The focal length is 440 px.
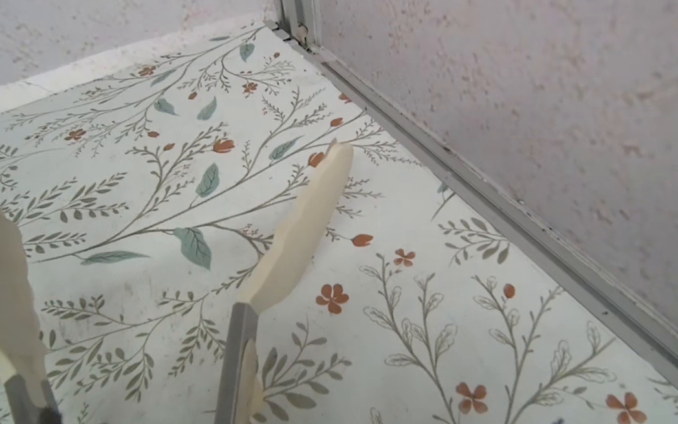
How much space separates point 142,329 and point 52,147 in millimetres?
195

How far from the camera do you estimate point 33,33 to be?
0.399 metres

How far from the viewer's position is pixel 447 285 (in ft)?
0.748

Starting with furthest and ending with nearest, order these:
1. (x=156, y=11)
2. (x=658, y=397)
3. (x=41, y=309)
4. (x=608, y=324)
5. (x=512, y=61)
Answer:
(x=156, y=11), (x=512, y=61), (x=41, y=309), (x=608, y=324), (x=658, y=397)

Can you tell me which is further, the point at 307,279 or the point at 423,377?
the point at 307,279

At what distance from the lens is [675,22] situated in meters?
0.195

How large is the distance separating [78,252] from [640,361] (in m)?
0.303

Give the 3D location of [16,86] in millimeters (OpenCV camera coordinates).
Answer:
(-311, -114, 414)

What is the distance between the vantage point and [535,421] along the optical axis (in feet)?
0.599

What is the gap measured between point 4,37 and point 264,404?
15.91 inches

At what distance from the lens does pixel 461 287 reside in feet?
0.743

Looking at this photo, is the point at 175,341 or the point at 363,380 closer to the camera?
the point at 363,380

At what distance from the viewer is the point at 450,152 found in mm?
370

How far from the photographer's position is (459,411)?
0.187m

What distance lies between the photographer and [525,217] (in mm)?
316

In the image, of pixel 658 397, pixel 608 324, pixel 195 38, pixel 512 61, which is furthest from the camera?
pixel 195 38

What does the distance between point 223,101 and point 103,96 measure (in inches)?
4.51

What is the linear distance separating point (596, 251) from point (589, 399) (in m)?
0.124

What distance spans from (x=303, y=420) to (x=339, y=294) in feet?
0.201

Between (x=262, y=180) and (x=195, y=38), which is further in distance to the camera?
(x=195, y=38)

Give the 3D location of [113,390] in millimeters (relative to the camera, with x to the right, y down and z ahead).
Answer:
(-107, 79, 205)

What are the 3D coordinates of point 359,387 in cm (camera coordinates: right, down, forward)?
(0.9, 7.4, 19.8)

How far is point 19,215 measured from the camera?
28.9cm
